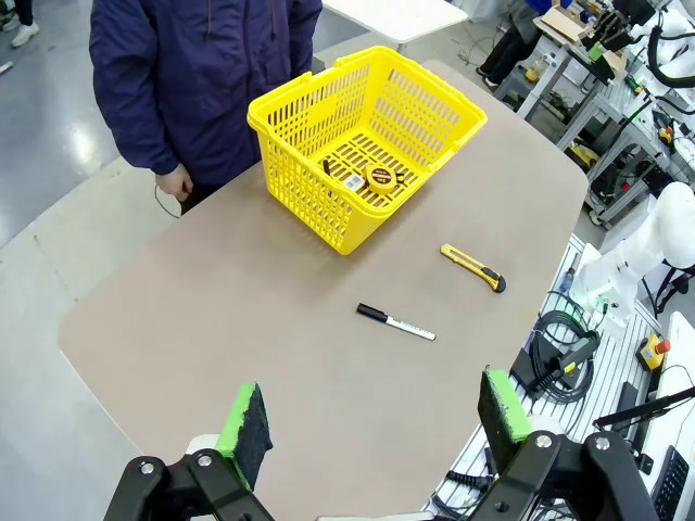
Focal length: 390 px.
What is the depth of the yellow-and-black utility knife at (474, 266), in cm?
73.8
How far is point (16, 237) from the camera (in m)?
1.369
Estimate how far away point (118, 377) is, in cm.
48.8
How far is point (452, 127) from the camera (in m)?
0.688
